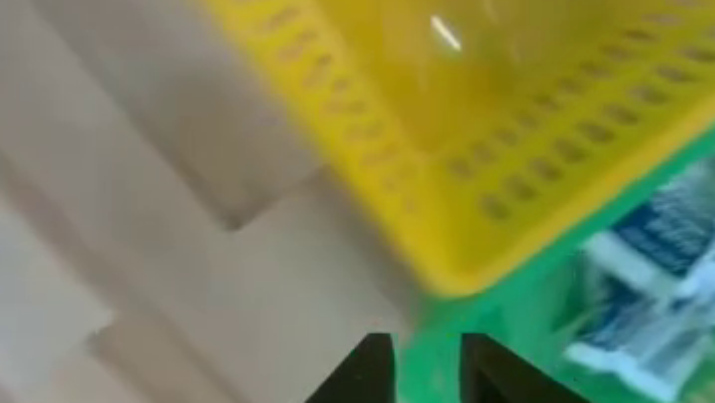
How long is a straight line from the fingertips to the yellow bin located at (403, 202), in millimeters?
Roughly 46mm.
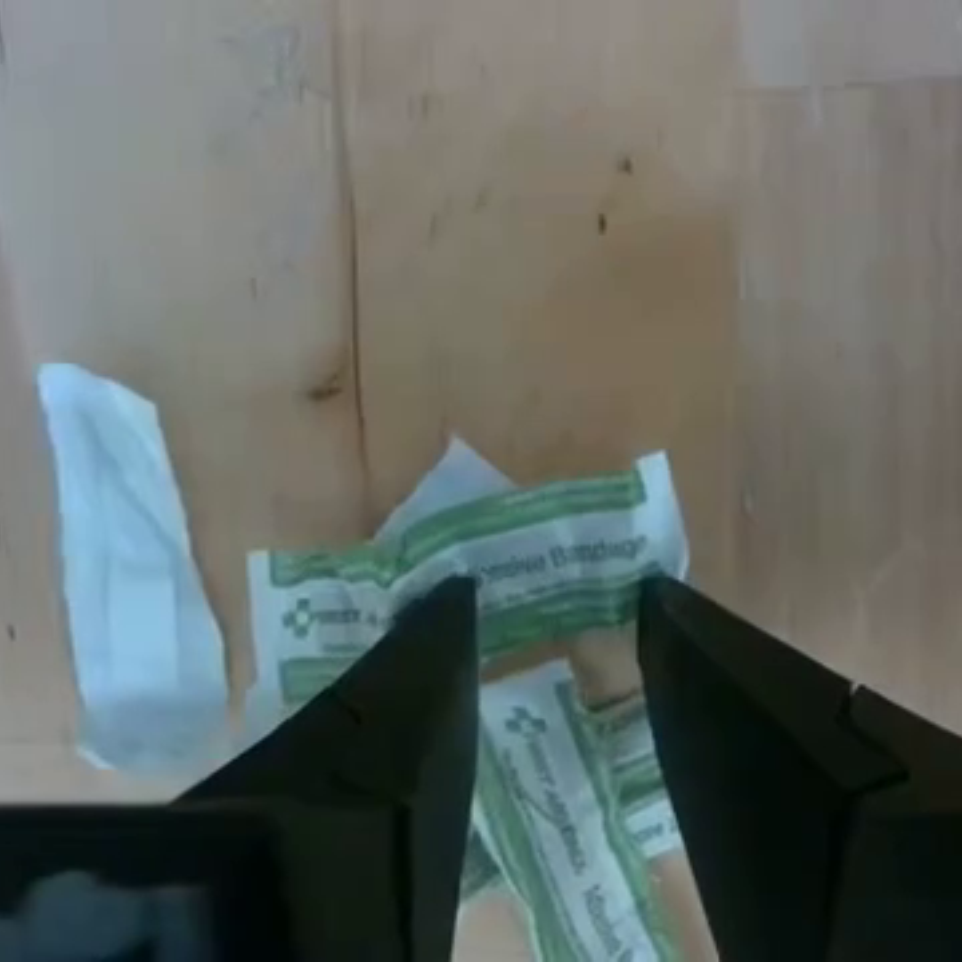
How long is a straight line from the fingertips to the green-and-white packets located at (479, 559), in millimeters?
Roughly 16mm.
